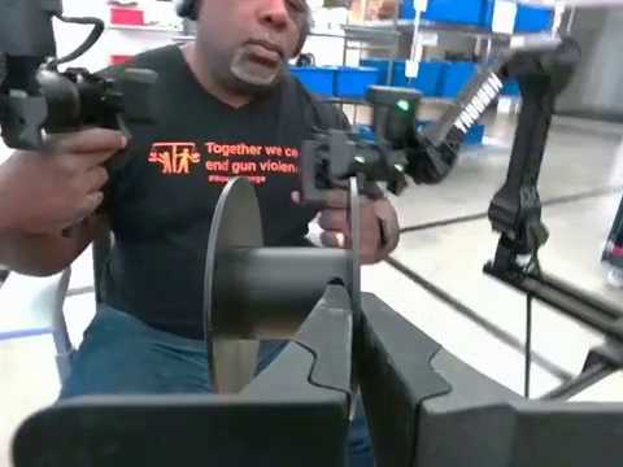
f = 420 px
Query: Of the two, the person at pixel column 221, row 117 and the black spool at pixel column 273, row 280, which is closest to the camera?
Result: the black spool
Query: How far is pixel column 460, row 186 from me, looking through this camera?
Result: 3.97 m
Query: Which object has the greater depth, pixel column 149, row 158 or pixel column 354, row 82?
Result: pixel column 354, row 82
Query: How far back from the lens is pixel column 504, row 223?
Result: 0.73 m
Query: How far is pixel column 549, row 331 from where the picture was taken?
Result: 1.78 m
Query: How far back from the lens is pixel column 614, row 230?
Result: 2.22 m
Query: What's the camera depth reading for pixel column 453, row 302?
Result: 2.12 m
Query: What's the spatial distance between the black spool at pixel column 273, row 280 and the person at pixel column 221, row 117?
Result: 0.56 m
